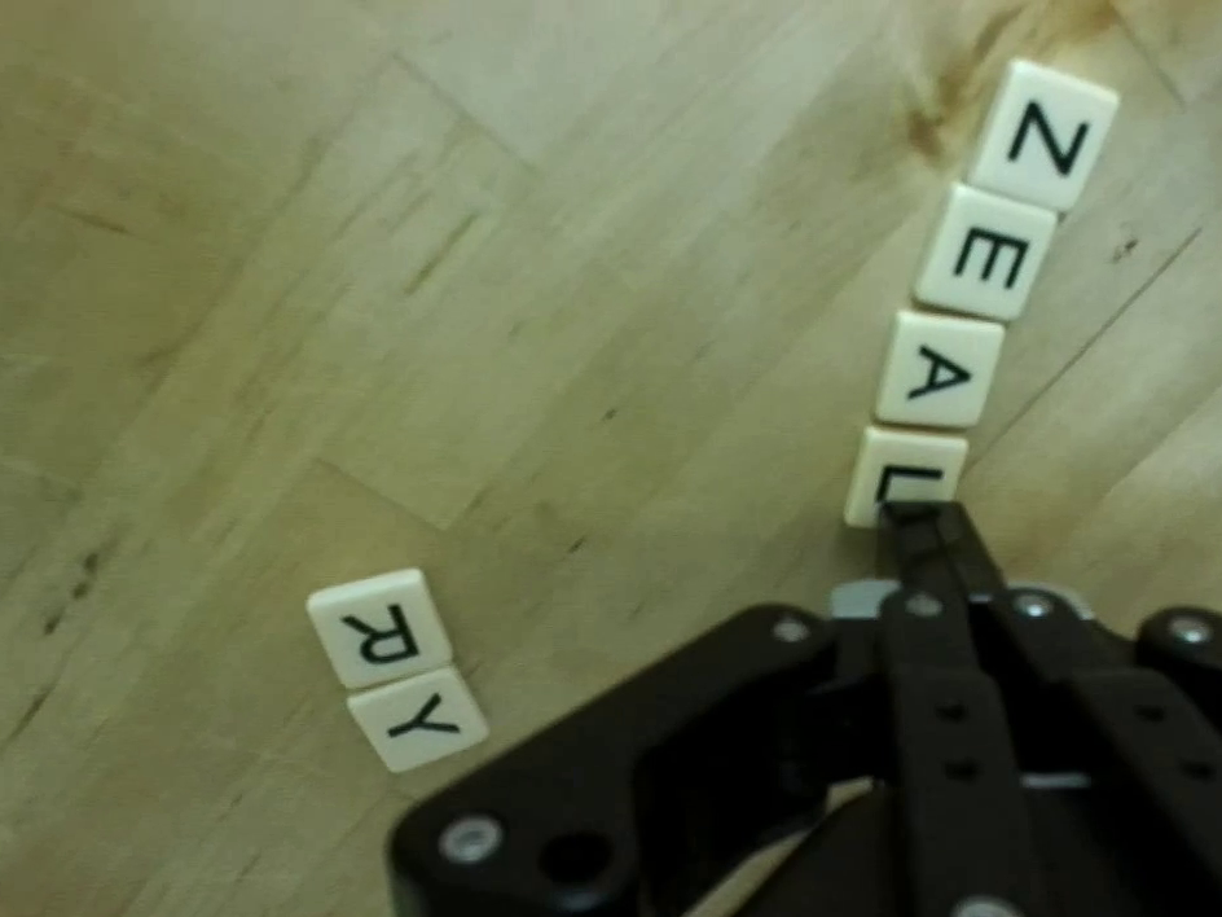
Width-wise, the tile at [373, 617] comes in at 19 mm.
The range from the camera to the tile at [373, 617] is 156 mm.
